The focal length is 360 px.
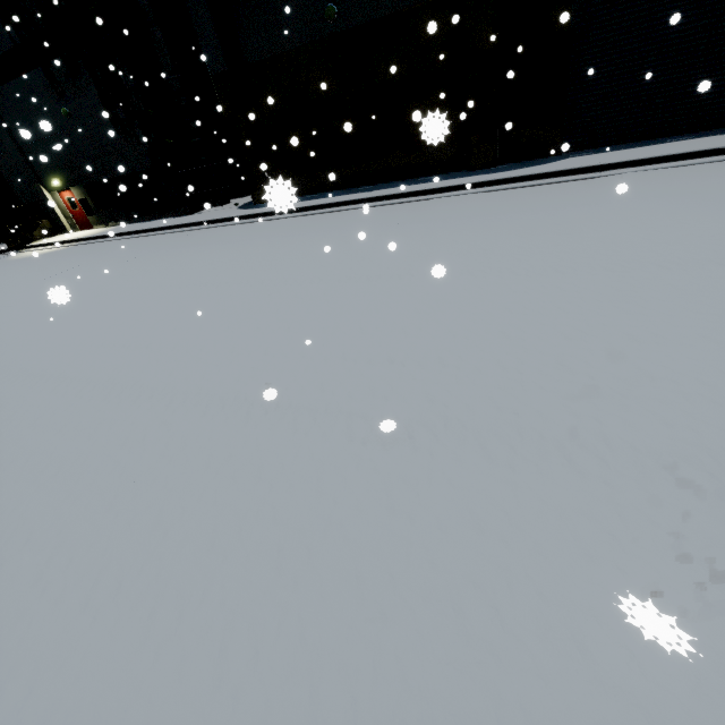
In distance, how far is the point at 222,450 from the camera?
3689 mm

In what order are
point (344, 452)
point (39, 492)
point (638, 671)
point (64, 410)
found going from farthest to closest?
point (64, 410) > point (39, 492) > point (344, 452) > point (638, 671)

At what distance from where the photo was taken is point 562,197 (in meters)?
8.98

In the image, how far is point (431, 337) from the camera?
186 inches

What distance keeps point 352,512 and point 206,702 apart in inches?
52.5

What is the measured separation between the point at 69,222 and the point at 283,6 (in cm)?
1947

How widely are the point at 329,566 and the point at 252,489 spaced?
1.06m

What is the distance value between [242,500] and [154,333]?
16.1 ft

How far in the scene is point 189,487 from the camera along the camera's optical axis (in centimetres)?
336

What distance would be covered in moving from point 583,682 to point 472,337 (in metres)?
3.36

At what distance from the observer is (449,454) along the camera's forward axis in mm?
3100

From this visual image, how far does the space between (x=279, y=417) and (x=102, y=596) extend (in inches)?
78.3

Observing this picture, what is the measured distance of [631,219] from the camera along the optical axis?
684 cm

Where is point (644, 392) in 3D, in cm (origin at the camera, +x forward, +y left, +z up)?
(324, -252, -27)

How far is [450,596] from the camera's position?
2.21m

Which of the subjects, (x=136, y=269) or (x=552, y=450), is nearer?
(x=552, y=450)

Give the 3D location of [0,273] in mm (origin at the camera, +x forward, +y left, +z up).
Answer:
(16781, 16755, 4117)

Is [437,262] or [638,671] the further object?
[437,262]

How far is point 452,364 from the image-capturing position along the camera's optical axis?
414 centimetres

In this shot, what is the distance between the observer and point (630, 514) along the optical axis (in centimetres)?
239

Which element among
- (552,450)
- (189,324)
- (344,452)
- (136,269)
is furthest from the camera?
(136,269)

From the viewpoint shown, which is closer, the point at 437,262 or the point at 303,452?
the point at 303,452

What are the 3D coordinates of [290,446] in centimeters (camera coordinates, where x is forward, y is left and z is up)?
(354, 70, -82)
